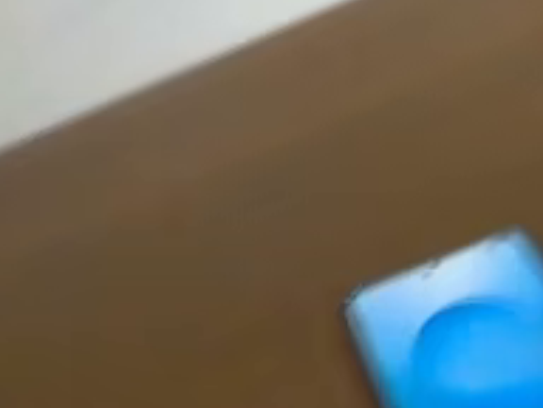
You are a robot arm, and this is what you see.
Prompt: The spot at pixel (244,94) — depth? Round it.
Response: 58 centimetres

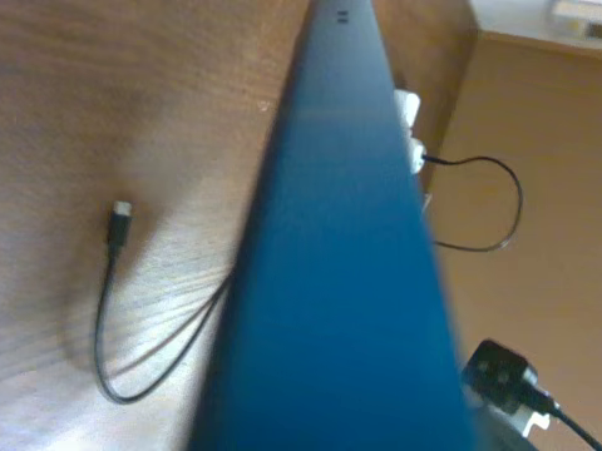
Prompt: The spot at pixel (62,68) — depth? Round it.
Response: 20 centimetres

